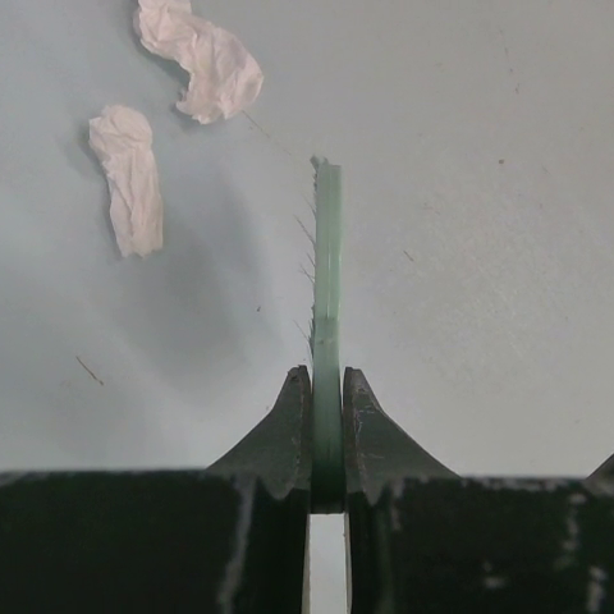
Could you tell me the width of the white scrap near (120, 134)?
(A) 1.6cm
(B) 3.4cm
(B) 3.4cm
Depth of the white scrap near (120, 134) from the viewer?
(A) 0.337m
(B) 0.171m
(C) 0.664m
(A) 0.337m
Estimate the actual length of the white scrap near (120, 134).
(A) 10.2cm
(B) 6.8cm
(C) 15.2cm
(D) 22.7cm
(A) 10.2cm
